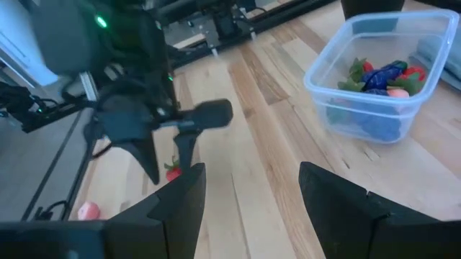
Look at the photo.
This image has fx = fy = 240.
the grey cloth at <425, 55> forward distance from tips along the tool axis - 9.1in.
vertical end effector jog to the grey cloth at <425, 55> in wrist frame - Up 1.6in.
the grey cloth at <425, 55> sideways distance from gripper - Right 9.8in.
